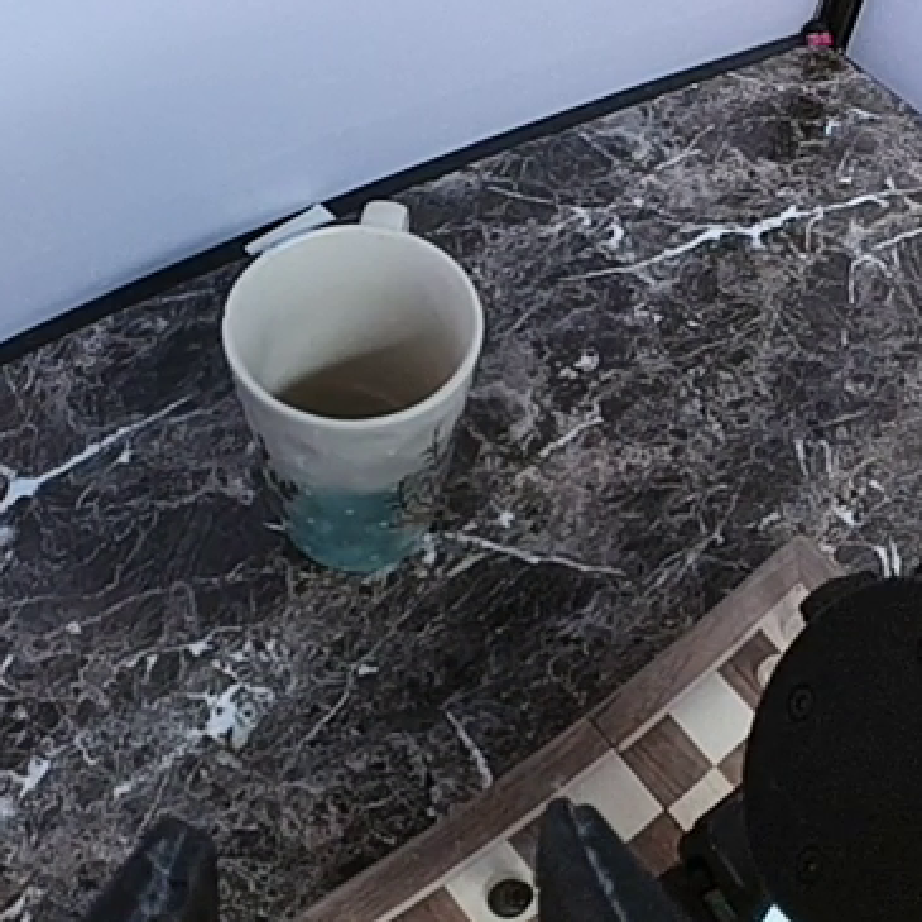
- Please report the left/right offset of the mug from the gripper. Use millimeters.
- 5 mm left.
- Robot, how far forward along the gripper's axis is the mug from your fingertips? Use millimeters.
- 279 mm.
